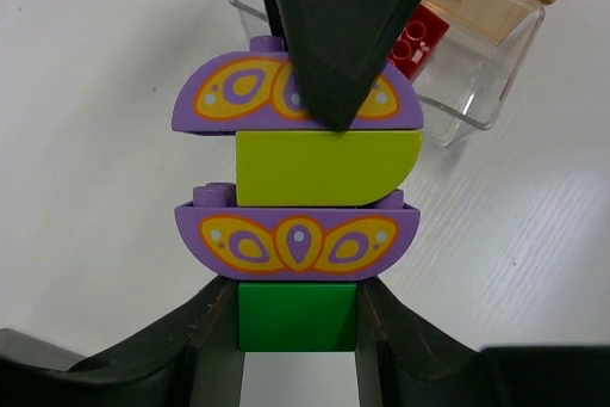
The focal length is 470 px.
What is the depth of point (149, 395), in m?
0.062
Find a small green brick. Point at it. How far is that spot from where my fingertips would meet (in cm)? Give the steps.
Where the fingertips would meet: pixel (300, 277), depth ≈ 14.9 cm
Small green brick: pixel (286, 316), depth ≈ 12.3 cm
Forward = object depth − fingertip depth = 12.3 − 14.9 = -2.6 cm
Right of the fingertips ≈ -0.2 cm
Down from the fingertips ≈ 0.7 cm
Straight-line distance = √(forward² + right² + down²) = √((-2.6)² + (-0.2)² + 0.7²) = 2.7 cm
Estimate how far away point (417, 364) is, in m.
0.072
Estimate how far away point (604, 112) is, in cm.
31.7
